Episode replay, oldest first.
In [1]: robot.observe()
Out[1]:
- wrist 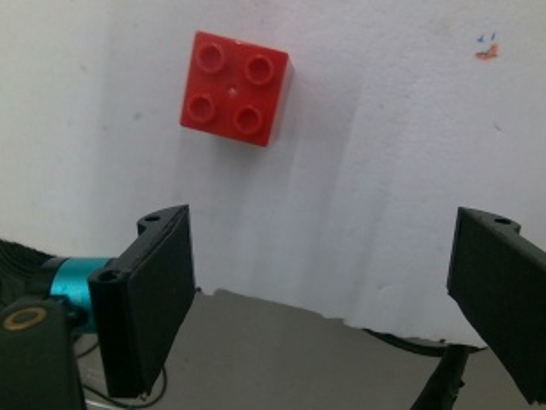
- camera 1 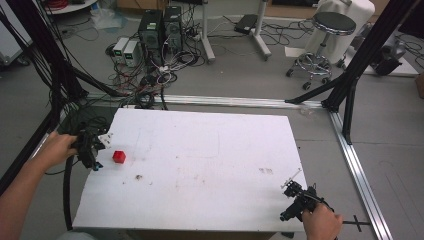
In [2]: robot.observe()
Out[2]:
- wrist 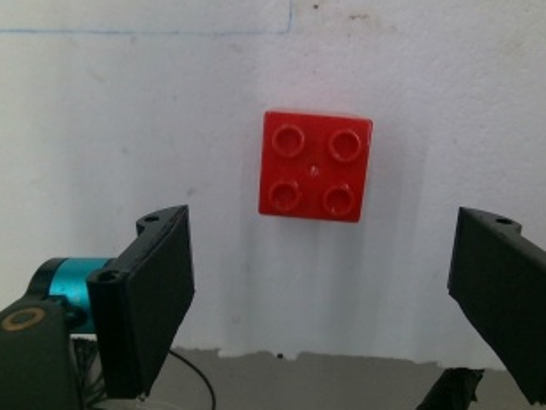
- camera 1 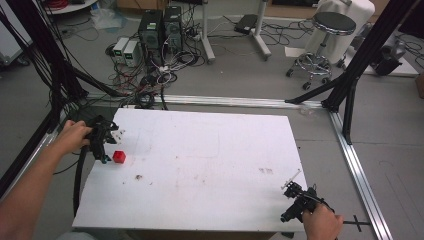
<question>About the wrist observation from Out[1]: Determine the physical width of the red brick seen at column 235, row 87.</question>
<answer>About 30 mm</answer>
